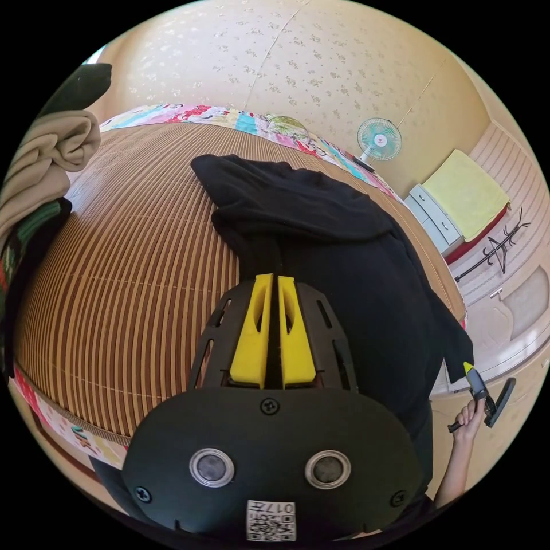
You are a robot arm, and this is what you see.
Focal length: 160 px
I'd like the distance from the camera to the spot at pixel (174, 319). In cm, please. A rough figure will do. 13 centimeters.
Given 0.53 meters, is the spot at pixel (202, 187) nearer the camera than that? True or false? True.
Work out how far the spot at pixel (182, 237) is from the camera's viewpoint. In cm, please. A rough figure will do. 17 centimeters.
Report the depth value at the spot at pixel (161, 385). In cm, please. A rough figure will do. 9 centimeters.
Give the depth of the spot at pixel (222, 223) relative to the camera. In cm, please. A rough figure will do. 20 centimeters.
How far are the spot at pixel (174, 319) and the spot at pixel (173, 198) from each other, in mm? 181 millimeters.
